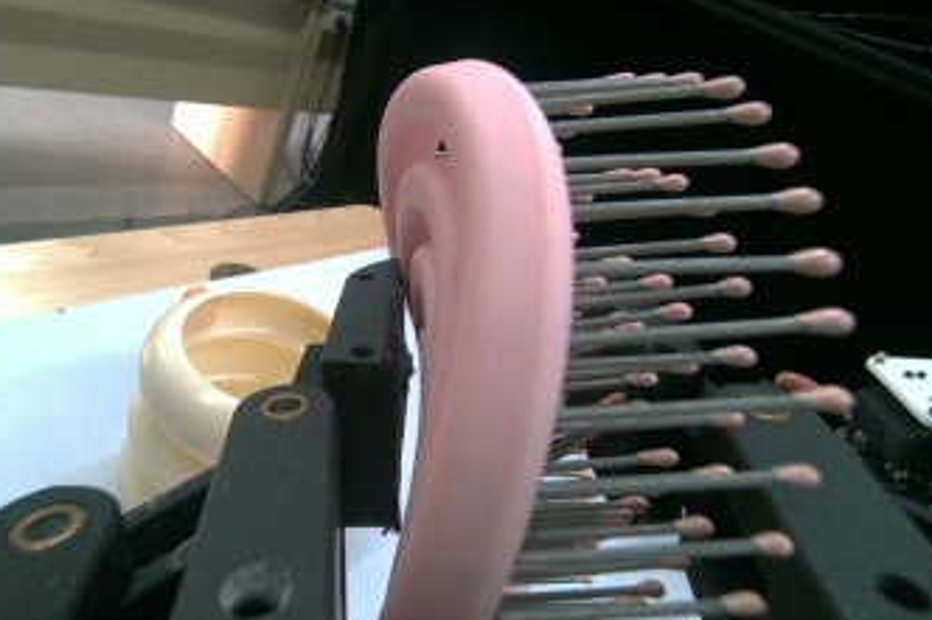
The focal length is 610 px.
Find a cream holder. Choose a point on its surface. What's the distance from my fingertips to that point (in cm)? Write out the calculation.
Where the fingertips would meet: pixel (478, 314), depth ≈ 11.2 cm
Cream holder: pixel (231, 338), depth ≈ 30.4 cm
Ahead = object depth - fingertip depth = 30.4 - 11.2 = 19.2 cm
Right of the fingertips ≈ -10.6 cm
Down from the fingertips ≈ 1.5 cm
Total distance = sqrt(ahead^2 + right^2 + down^2) = sqrt(19.2^2 + (-10.6)^2 + 1.5^2) = 22.0 cm
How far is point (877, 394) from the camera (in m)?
0.346
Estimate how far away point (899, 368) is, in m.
0.334
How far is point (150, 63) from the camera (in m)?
1.477
